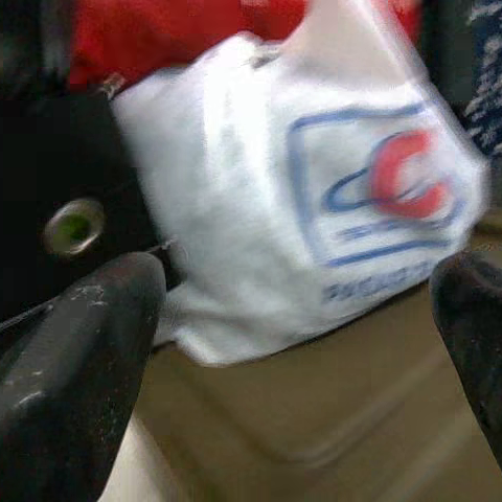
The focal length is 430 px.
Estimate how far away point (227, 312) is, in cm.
27.2
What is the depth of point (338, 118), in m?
0.268
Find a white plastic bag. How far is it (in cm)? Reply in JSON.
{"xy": [343, 188], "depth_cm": 27.6}
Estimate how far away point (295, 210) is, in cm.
27.6
